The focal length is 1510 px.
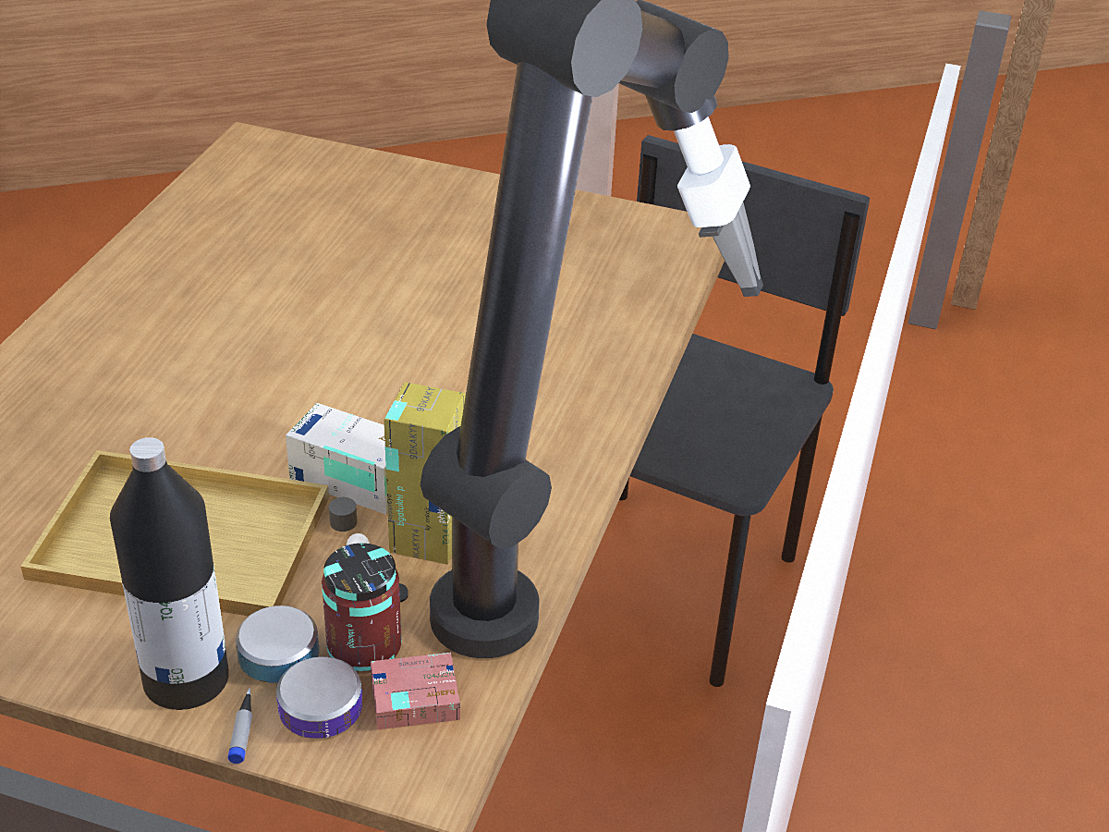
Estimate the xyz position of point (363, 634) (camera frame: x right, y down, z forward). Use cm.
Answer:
(-19.5, 22.4, 154.7)

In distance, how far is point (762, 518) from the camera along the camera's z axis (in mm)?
3194

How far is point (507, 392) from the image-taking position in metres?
1.435

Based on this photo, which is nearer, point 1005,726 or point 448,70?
point 1005,726

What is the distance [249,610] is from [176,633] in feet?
0.560

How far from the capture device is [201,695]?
153.7 cm

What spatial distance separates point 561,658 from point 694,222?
136.9 centimetres

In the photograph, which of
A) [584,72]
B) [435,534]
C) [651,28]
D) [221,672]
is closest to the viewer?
[584,72]

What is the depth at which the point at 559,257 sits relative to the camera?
1.382 metres

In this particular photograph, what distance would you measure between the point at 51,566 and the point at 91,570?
0.047 meters

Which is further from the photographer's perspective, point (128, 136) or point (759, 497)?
point (128, 136)

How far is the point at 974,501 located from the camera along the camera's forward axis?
3261 mm

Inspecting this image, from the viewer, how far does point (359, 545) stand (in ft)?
5.130

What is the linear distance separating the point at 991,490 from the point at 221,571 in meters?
2.077

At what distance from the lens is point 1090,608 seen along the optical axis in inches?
118.96

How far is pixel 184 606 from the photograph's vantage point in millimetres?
1454

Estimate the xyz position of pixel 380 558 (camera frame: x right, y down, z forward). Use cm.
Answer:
(-17.9, 14.6, 155.0)
